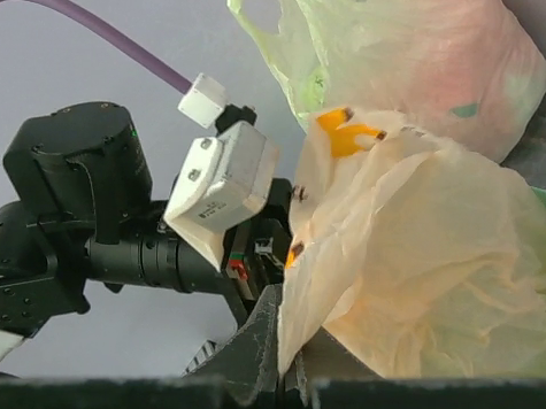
What's the range from the camera to the spot at pixel (483, 79)?
a: 42.7 inches
b: 19.9 inches
c: 196.0 inches
d: 91.5 inches
Answer: b
In this photo, does the spot at pixel (13, 206) lie less than 20 inches from the point the shot was taken from?
a: No
b: Yes
Answer: b
hey which is further back, the spot at pixel (89, 236) or the spot at pixel (393, 36)
a: the spot at pixel (89, 236)
b: the spot at pixel (393, 36)
Answer: b
What's the distance to the spot at pixel (38, 255) from the camera position?
a: 11.5 inches
b: 6.0 inches
c: 21.8 inches
d: 41.4 inches
Answer: a
